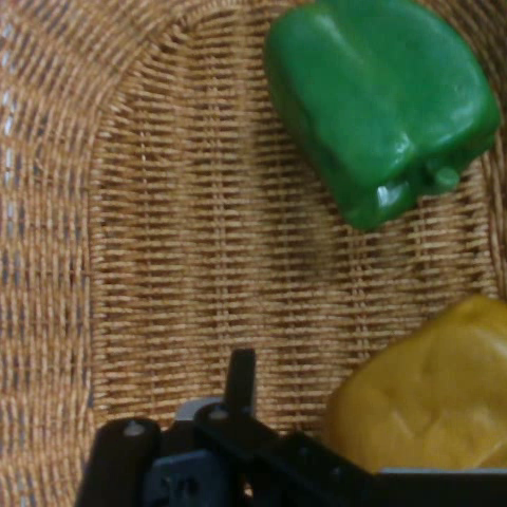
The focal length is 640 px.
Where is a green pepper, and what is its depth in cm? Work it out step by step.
Pixel: (382, 100)
Opposite edges: (296, 141), (468, 45)
Size in pixels = sqrt((468 - 296)^2 + (141 - 45)^2) = 197 px
True size ≈ 6.4 cm
Distance from the camera = focal length * true size / size in pixels = 640 * 6.4 / 197 = 20.8 cm
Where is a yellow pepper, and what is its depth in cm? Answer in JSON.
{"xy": [446, 390], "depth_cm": 19.0}
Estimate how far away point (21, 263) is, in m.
0.256
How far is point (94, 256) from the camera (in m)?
0.268
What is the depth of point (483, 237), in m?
0.242
